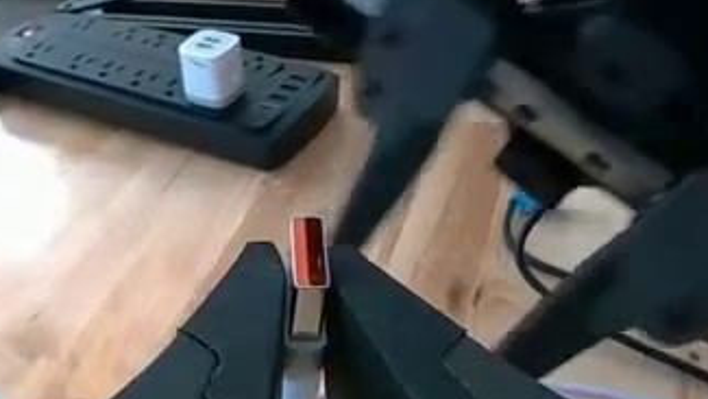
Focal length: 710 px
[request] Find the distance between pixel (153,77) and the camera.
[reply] around 19.3 inches
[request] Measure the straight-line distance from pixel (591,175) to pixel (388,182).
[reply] around 2.1 inches
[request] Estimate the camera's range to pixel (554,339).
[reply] around 6.6 inches
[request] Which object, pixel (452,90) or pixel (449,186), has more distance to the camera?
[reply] pixel (449,186)
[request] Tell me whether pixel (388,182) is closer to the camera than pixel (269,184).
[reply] yes
